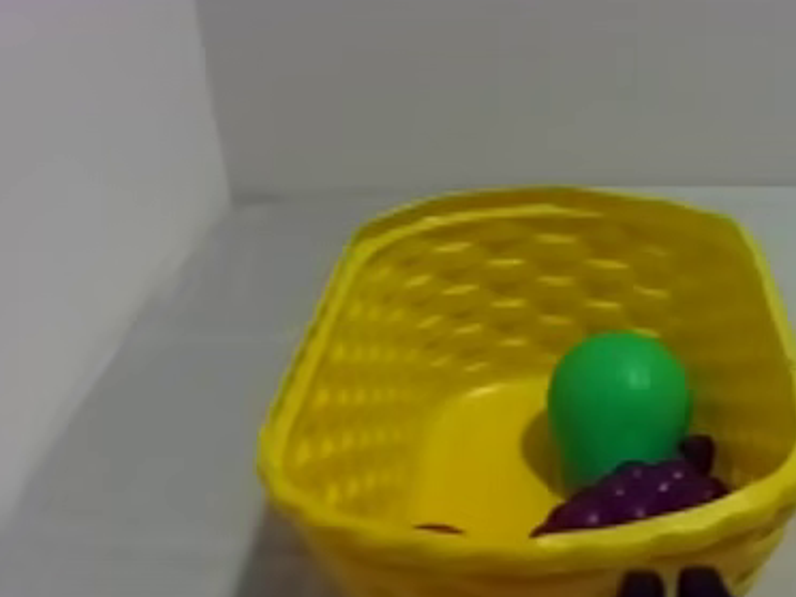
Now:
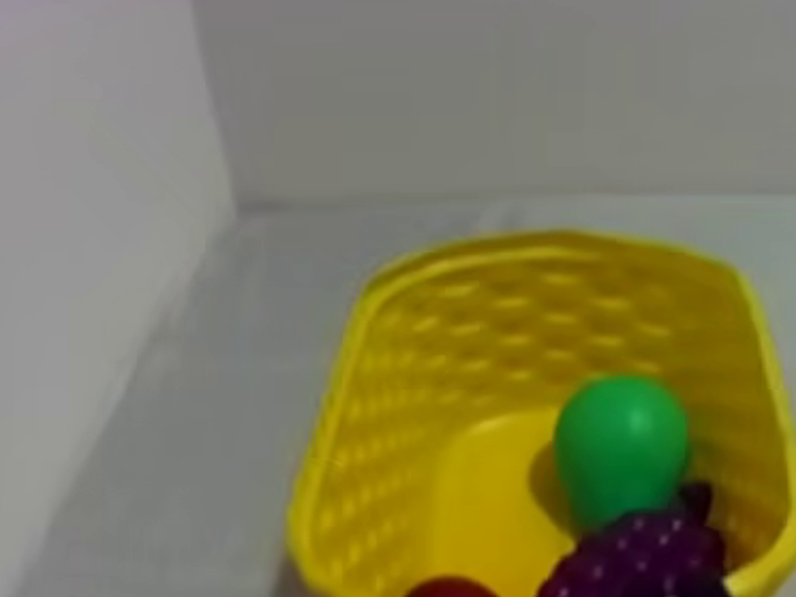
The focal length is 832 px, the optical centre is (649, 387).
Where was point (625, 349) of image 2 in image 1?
[622, 314]
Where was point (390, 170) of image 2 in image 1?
[387, 164]
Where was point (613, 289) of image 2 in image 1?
[610, 247]
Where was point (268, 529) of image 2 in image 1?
[247, 496]
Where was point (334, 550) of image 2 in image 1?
[310, 484]
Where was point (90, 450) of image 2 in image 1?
[71, 424]
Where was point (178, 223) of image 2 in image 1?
[172, 210]
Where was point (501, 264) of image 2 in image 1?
[496, 220]
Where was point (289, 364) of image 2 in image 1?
[278, 342]
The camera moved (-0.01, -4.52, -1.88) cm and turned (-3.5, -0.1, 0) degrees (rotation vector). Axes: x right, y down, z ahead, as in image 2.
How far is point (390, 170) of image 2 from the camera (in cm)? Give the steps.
Match in image 1: (387, 164)
Lens distortion: too large to triangulate
Estimated depth ≈ 69.6 cm
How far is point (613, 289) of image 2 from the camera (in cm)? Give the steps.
Match in image 1: (610, 247)
Lens distortion: small
With the camera's turn undone = (610, 247) rotated by (3.5, 0.1, 0) degrees = (611, 194)
Shift in y = 194 - 289 = -95 px
Pixels from centre = 194 - 387 = -193 px
Depth = (focal length * move down - pixels from centre * move ahead) / shift = (832 * (-4.52) - (-193) * (-1.88)) / (-95) = (-3760.64 - 362.84) / (-95) = -4123.48 / (-95) = 43.4 cm
